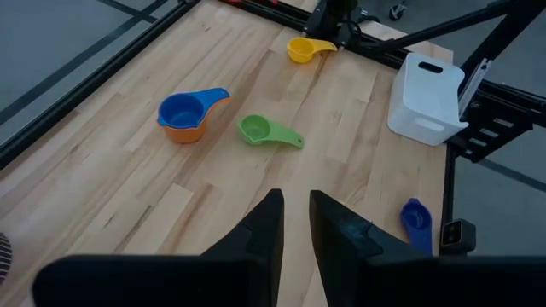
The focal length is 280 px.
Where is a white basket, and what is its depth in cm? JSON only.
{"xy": [423, 107], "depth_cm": 56.6}
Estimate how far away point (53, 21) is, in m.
1.854
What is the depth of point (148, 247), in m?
0.419
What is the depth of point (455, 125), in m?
0.541
